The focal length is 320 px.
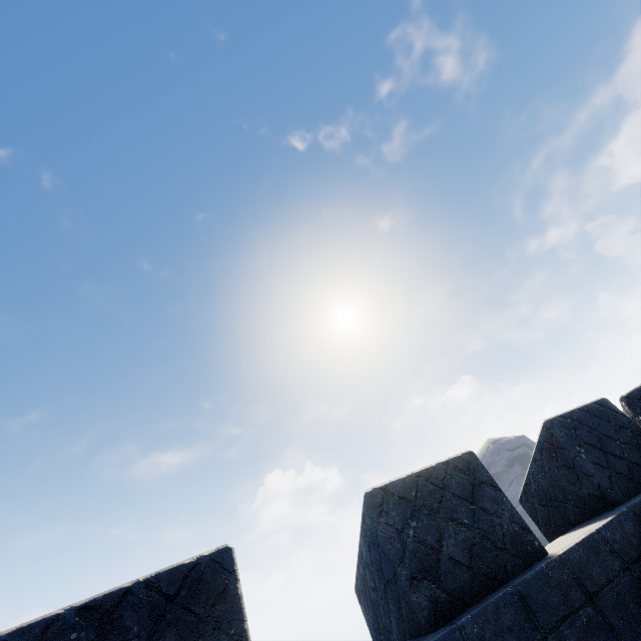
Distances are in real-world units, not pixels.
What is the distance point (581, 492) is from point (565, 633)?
1.97 m

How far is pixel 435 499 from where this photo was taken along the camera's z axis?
2.90 meters

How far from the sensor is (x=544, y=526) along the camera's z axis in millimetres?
4023

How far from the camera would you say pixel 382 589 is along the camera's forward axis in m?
2.72

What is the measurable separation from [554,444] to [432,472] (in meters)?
1.84

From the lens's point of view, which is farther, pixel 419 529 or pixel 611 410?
pixel 611 410

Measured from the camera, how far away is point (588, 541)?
260cm

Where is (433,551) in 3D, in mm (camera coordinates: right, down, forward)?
(907, 1858, 2580)

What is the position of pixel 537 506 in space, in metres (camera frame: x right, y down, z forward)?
(2.76, 2.36, 4.07)

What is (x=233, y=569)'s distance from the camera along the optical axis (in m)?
2.24

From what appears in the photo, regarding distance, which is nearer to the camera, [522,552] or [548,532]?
[522,552]

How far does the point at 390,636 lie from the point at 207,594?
5.51 ft

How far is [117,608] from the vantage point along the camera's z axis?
1983 millimetres

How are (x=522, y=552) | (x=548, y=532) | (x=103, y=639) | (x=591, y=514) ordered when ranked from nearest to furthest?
(x=103, y=639), (x=522, y=552), (x=591, y=514), (x=548, y=532)

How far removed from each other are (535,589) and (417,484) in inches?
40.0

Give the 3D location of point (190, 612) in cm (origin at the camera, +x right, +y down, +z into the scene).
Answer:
(-82, 185, 203)

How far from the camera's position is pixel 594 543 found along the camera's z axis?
2602 mm

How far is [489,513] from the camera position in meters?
2.90

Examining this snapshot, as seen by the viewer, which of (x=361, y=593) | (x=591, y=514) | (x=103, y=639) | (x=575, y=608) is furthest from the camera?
(x=591, y=514)

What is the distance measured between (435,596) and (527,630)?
1.88 ft

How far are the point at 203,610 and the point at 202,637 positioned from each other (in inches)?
4.9

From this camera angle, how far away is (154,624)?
1.96m

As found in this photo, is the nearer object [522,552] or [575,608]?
[575,608]
